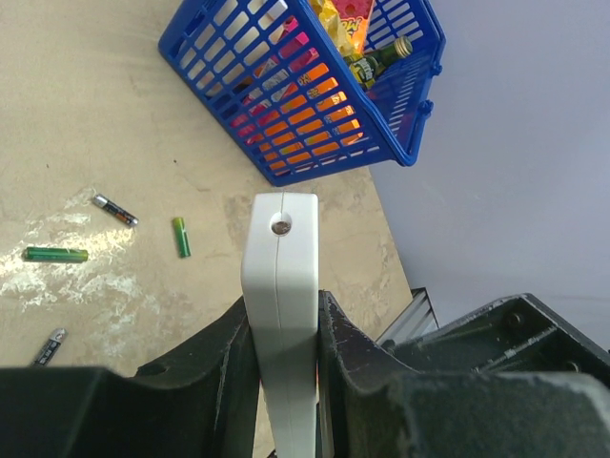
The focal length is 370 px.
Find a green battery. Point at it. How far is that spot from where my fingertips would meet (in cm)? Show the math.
Where the fingertips would meet: at (290, 293), depth ≈ 14.8 cm
Green battery: at (178, 221), depth ≈ 39.6 cm
Ahead = object depth − fingertip depth = 39.6 − 14.8 = 24.8 cm
Right of the fingertips ≈ -13.3 cm
Down from the fingertips ≈ -3.5 cm
Straight-line distance = √(ahead² + right² + down²) = √(24.8² + (-13.3)² + (-3.5)²) = 28.4 cm
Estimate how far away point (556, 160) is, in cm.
60.2
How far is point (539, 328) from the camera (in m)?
0.173
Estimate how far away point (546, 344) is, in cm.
16.8
